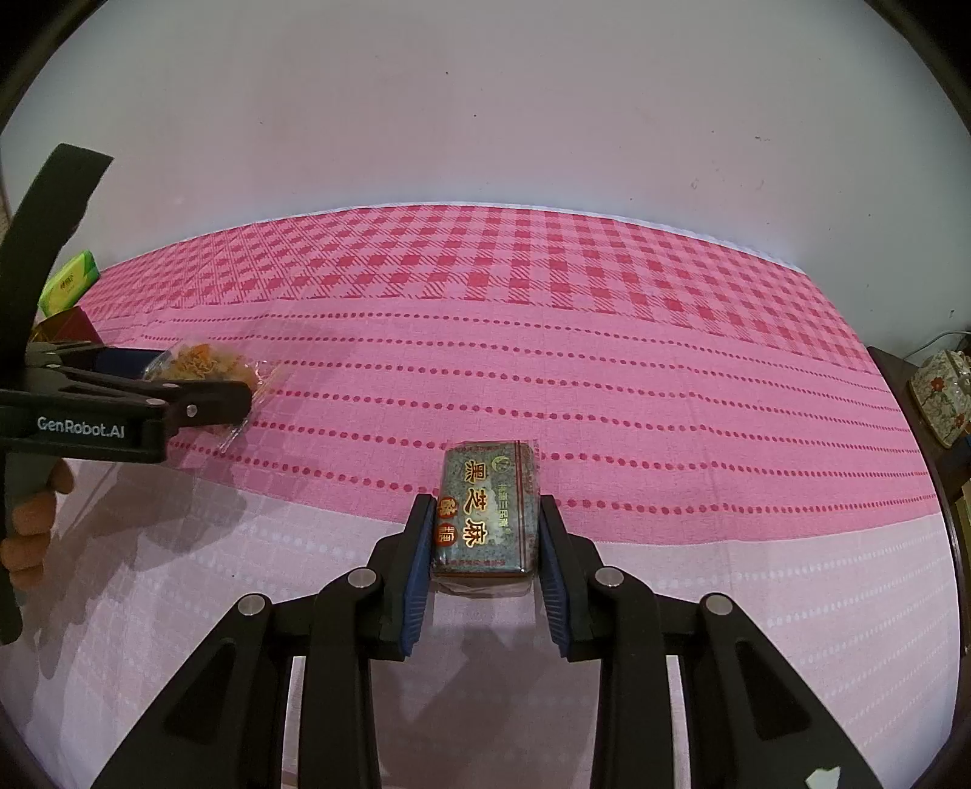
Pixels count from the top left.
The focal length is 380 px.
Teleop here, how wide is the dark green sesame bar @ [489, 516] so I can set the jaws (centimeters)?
Around 3.0 centimeters.
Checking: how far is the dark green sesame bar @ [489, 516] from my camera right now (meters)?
Around 0.106 meters.
